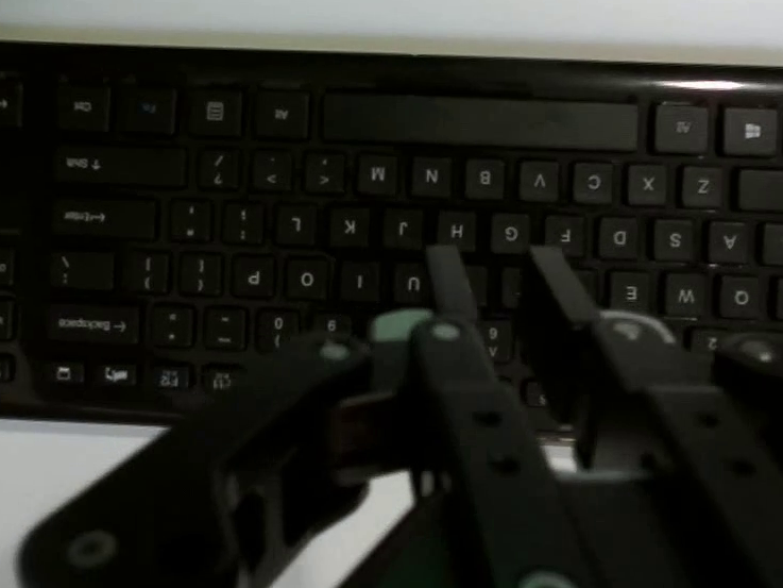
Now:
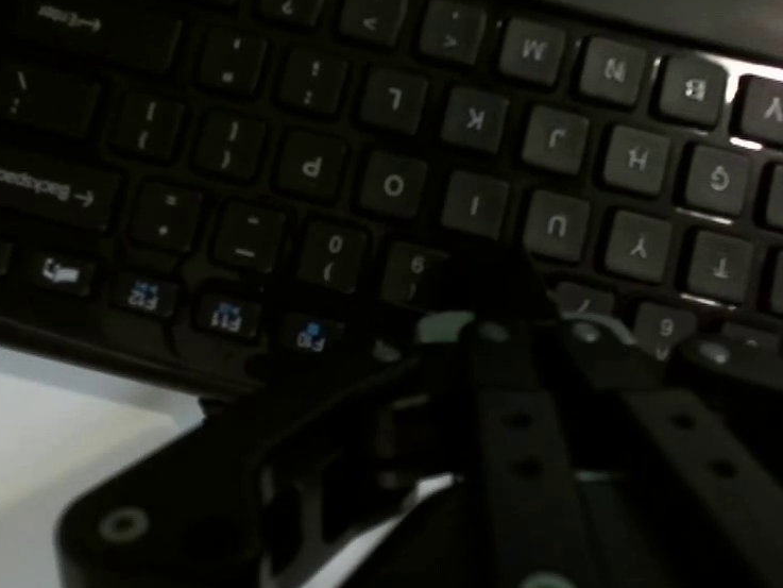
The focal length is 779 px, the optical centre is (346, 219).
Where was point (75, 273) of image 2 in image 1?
[125, 373]
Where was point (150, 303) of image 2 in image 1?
[174, 382]
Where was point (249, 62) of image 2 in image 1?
[201, 219]
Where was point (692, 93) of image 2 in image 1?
[484, 180]
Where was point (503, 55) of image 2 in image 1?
[359, 181]
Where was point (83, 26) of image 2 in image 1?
[94, 219]
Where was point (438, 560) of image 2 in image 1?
on the gripper
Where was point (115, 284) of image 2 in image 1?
[151, 374]
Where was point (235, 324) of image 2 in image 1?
[227, 385]
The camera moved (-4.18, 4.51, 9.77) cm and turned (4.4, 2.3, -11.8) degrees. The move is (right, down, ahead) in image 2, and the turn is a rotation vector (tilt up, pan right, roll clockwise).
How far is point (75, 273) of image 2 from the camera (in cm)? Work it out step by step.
Same point in image 1: (125, 373)
Lens distortion: small
With the camera's turn undone = (125, 373) rotated by (-4.4, -2.3, 11.8) degrees = (53, 385)
Parallax in y = 385 - 273 = 112 px
Pixels from centre = 385 - 219 = 166 px
Depth = (focal length * move down - pixels from centre * move ahead) / parallax = (779 * 4.51 - 166 * 9.77) / 112 = (3513.29 - 1621.82) / 112 = 1891.47 / 112 = 16.9 cm
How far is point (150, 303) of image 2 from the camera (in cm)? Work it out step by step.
Same point in image 1: (174, 382)
Lens distortion: small
With the camera's turn undone = (174, 382) rotated by (-4.4, -2.3, 11.8) degrees = (101, 404)
Parallax in y = 404 - 303 = 101 px
Pixels from centre = 404 - 219 = 185 px
Depth = (focal length * move down - pixels from centre * move ahead) / parallax = (779 * 4.51 - 185 * 9.77) / 101 = (3513.29 - 1807.45) / 101 = 1705.84 / 101 = 16.9 cm
